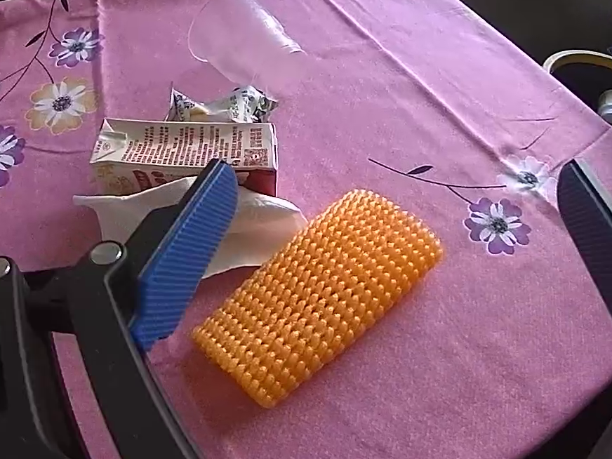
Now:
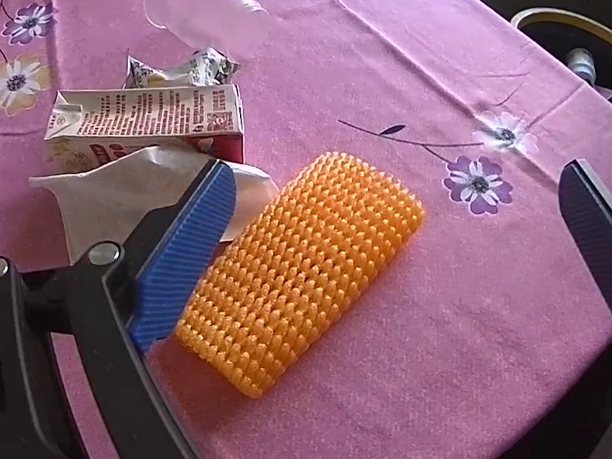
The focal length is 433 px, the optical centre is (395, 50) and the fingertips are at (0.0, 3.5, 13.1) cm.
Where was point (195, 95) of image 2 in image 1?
[234, 131]
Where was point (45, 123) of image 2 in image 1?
[91, 146]
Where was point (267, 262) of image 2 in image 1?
[291, 288]
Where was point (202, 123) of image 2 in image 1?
[239, 158]
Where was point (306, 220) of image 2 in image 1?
[330, 251]
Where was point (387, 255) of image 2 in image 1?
[404, 288]
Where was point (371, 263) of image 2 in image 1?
[388, 294]
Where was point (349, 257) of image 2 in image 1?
[367, 287]
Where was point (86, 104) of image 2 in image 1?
[131, 132]
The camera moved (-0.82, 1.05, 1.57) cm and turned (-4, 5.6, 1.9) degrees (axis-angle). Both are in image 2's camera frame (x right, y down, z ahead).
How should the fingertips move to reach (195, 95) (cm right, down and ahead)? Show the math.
In image 1: (234, 131)
Lens distortion: too large to triangulate
Depth ≈ 21.6 cm
Right of the camera ≈ -10.9 cm
Down from the camera ≈ 2.4 cm
From the fingertips = (right, down, depth) - fingertips = (-10.9, 2.4, 21.6) - (0.0, 3.5, 13.1) = (-10.9, -1.1, 8.5) cm
If I closed now, would that point be between the fingertips? no
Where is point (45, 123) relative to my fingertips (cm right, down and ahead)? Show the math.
In image 1: (91, 146)
Lens distortion: too large to triangulate
Depth ≈ 22.3 cm
Right of the camera ≈ -24.2 cm
Down from the camera ≈ 5.1 cm
From the fingertips = (right, down, depth) - fingertips = (-24.2, 5.1, 22.3) - (0.0, 3.5, 13.1) = (-24.2, 1.6, 9.2) cm
If I closed now, would that point be between the fingertips? no
